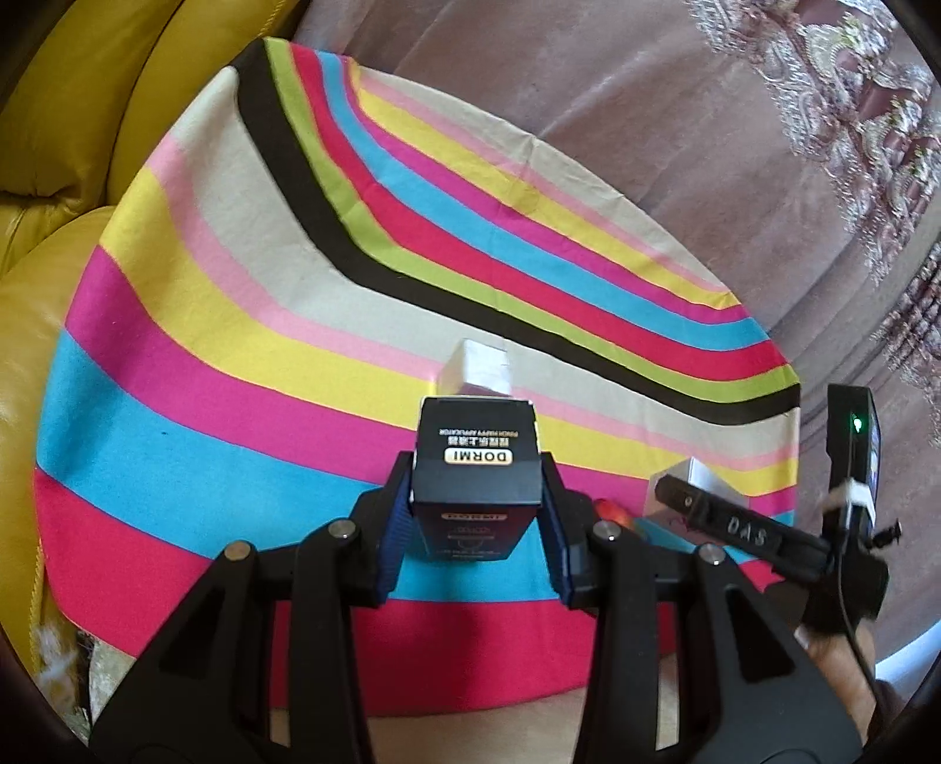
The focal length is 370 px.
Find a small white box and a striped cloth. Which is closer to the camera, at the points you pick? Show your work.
Small white box: at (478, 371), depth ≈ 21.7 cm
Striped cloth: at (236, 353), depth ≈ 18.1 cm
Comparison: 18.1 < 21.7
Closer to the camera: striped cloth
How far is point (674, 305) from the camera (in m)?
0.564
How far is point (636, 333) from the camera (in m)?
0.490
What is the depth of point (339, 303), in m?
0.253
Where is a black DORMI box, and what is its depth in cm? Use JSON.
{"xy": [477, 465], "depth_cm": 10.5}
